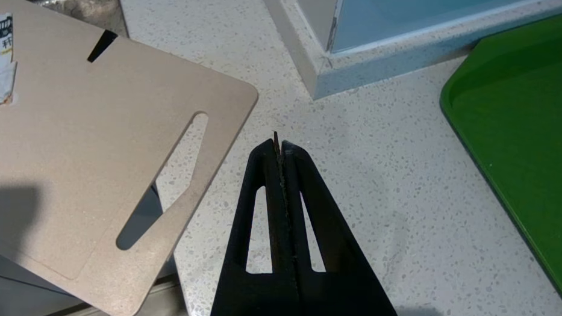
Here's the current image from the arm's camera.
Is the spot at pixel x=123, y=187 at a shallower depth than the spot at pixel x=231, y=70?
Yes.
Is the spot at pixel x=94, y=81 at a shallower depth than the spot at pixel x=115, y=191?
No.
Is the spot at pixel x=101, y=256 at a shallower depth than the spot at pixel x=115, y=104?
Yes.
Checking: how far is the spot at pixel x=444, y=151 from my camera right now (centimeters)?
36.7 cm.
